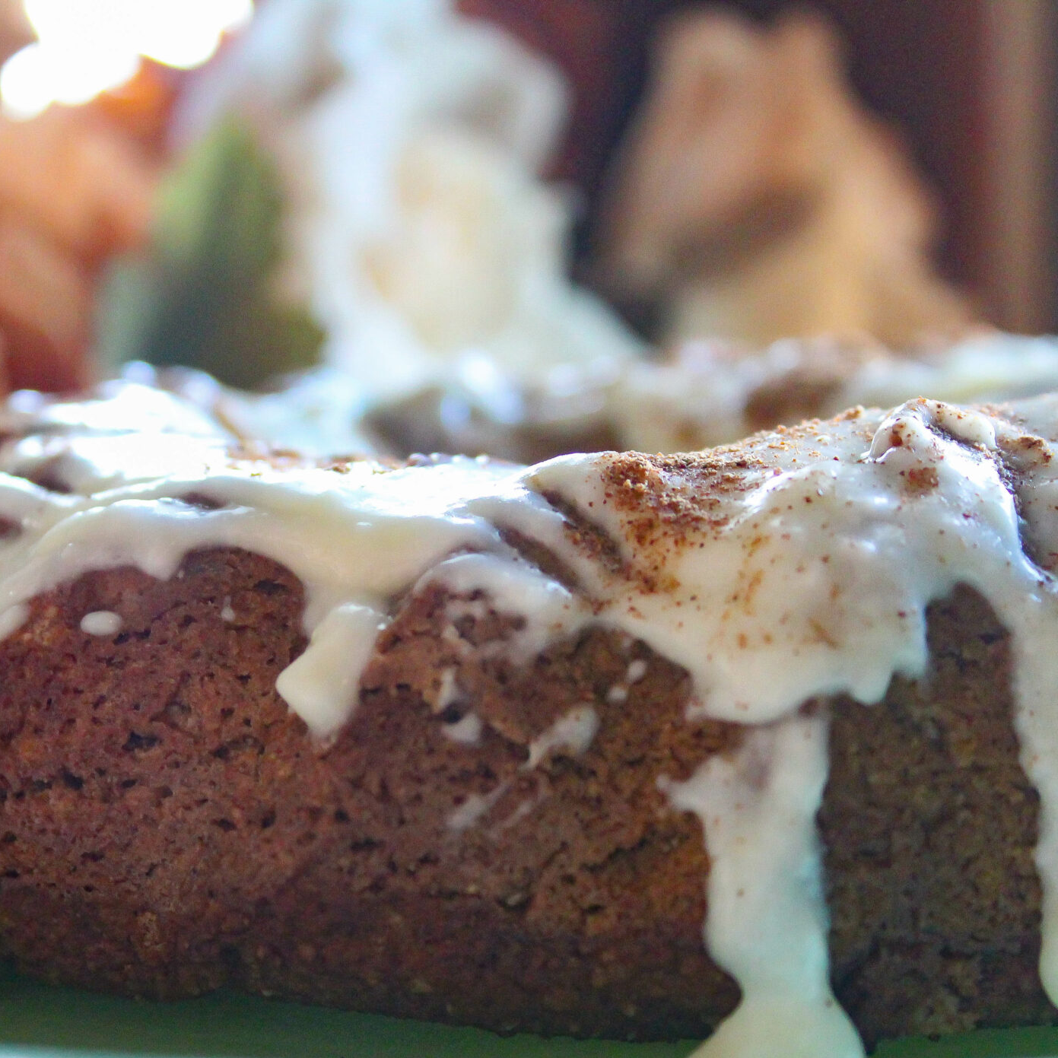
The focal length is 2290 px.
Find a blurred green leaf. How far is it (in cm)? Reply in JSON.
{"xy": [212, 273], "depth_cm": 47.6}
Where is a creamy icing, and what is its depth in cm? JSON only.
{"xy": [769, 902], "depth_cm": 27.7}
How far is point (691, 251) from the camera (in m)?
0.600
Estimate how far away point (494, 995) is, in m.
0.286
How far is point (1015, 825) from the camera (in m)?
0.280
